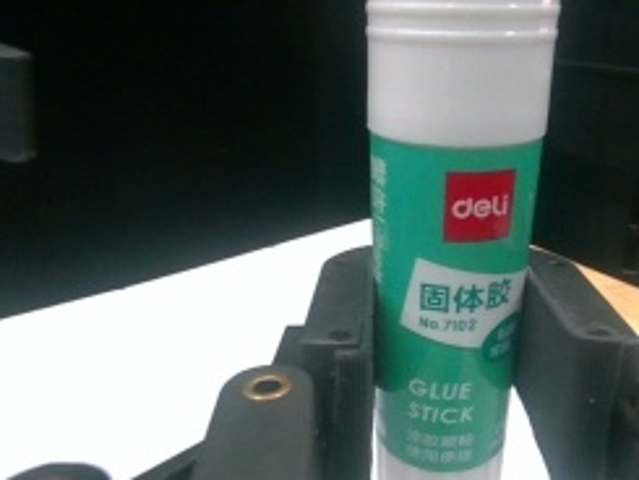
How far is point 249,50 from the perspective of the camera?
1.15 m

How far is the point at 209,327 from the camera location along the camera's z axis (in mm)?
375

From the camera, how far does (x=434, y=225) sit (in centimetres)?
7.6

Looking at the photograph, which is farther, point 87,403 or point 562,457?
point 87,403

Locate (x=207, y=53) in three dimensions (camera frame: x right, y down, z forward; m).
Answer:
(-0.206, -0.350, 1.106)

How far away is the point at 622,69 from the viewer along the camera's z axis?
1.03 m

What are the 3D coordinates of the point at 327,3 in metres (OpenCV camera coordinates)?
(0.020, -0.492, 1.201)

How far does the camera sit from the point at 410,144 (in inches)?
2.89

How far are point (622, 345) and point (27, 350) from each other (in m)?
0.36

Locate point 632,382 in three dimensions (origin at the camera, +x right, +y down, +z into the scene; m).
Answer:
(0.040, 0.018, 0.069)

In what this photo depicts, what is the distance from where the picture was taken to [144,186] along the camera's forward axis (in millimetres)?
1121

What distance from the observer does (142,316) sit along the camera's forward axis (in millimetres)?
387

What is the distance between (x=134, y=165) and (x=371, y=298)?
108.3 cm

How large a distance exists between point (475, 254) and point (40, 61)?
1050mm

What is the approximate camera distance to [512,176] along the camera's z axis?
0.07 m

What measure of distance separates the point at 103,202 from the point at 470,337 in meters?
1.09

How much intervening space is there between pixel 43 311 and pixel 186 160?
2.571 ft

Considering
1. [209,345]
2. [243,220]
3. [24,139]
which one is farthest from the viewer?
[243,220]

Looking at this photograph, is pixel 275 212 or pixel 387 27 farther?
pixel 275 212

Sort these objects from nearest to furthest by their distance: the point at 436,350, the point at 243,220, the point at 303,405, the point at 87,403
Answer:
the point at 303,405 < the point at 436,350 < the point at 87,403 < the point at 243,220

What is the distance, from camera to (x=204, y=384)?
1.051ft

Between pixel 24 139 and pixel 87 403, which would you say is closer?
pixel 24 139

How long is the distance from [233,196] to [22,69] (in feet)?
3.60
